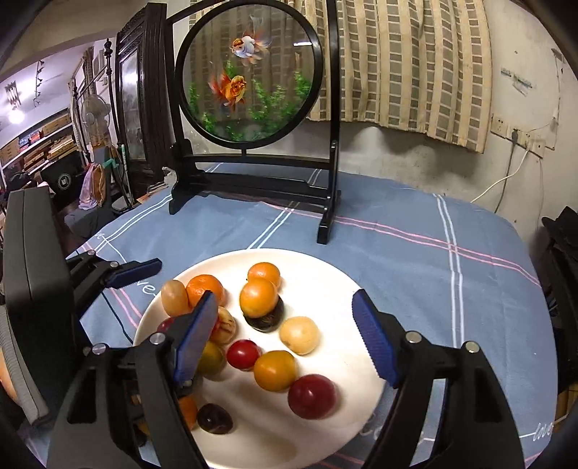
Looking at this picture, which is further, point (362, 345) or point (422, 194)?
point (422, 194)

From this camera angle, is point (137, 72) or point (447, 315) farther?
point (137, 72)

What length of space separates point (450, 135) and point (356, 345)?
77.2cm

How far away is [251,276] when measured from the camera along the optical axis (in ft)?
0.81

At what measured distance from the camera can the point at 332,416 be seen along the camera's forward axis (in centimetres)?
13.8

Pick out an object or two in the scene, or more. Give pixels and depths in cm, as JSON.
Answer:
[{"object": "blue tablecloth", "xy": [434, 252], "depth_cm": 28.4}, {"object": "dark red plum", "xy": [312, 396], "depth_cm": 13.3}, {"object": "yellow-orange fruit", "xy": [275, 371], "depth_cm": 15.5}, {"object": "small red tomato", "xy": [243, 354], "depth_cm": 17.6}]

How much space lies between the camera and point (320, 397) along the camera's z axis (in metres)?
0.13

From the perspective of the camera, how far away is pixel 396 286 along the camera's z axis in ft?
0.83

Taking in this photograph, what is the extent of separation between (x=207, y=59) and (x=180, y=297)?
400 millimetres

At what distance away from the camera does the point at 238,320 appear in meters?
0.23

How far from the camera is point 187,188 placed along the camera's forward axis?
479mm

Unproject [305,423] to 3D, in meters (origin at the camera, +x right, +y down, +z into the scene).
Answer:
(0.016, 0.161, 0.139)

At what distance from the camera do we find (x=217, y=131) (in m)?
0.38

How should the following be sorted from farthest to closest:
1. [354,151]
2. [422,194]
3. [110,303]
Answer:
[354,151], [422,194], [110,303]

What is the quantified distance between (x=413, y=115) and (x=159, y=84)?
148.9cm

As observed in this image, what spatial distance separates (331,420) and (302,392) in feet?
0.14

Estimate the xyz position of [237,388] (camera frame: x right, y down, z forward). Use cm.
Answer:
(-4.6, 14.4, 17.0)

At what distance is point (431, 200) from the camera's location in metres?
0.40
